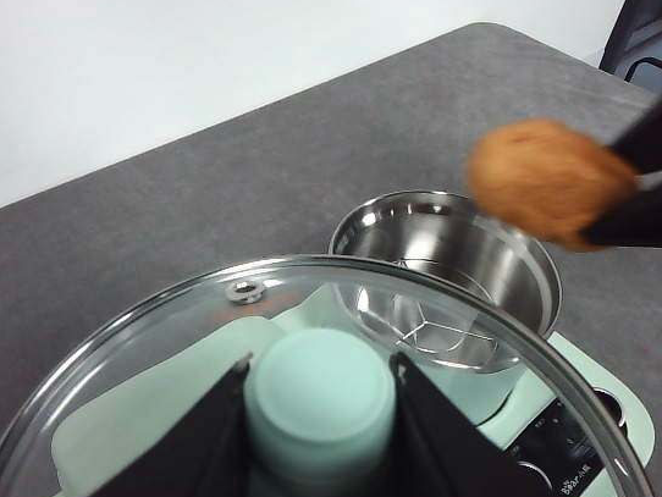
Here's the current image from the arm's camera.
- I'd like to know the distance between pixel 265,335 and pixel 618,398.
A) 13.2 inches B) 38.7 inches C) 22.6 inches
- A
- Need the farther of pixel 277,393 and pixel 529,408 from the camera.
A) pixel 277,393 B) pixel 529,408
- B
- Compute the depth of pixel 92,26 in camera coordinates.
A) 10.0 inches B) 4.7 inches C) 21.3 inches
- C
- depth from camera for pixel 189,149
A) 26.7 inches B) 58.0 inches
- A
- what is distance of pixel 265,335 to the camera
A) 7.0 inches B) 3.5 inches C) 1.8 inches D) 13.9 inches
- A
